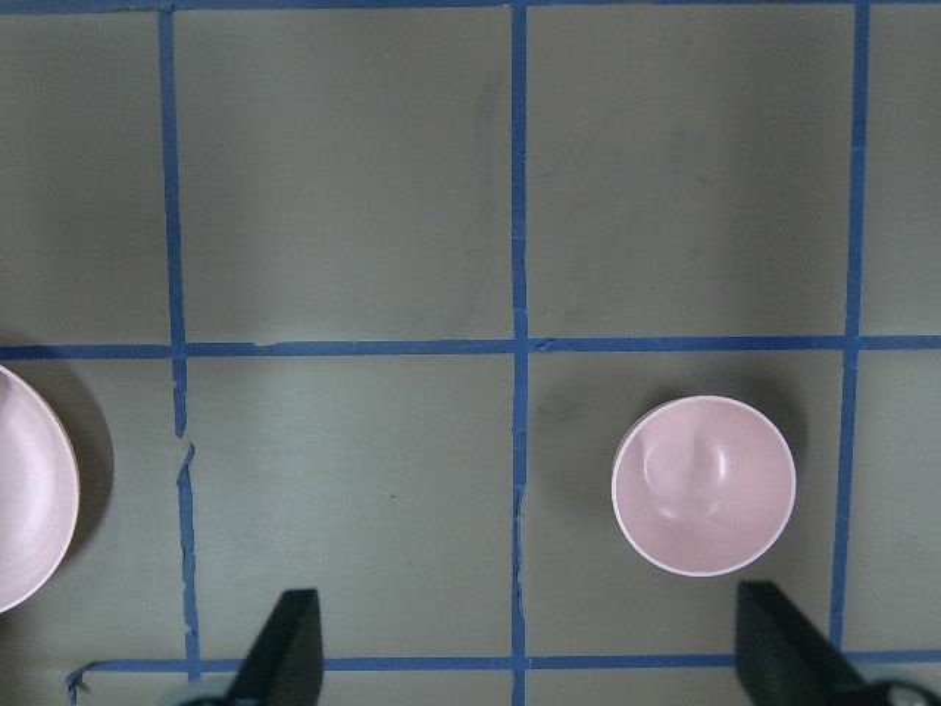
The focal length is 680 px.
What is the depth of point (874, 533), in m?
0.50
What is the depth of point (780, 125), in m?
0.47
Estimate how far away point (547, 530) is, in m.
0.50
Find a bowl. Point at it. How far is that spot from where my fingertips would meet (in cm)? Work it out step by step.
Where the fingertips would meet: pixel (524, 601), depth: about 16.0 cm
Bowl: pixel (703, 478), depth: about 48.9 cm
Forward = object depth - fingertip depth = 48.9 - 16.0 = 32.9 cm
Right of the fingertips: about 15.3 cm
Down from the fingertips: about 3.1 cm
Distance = sqrt(forward^2 + right^2 + down^2) = sqrt(32.9^2 + 15.3^2 + 3.1^2) = 36.4 cm
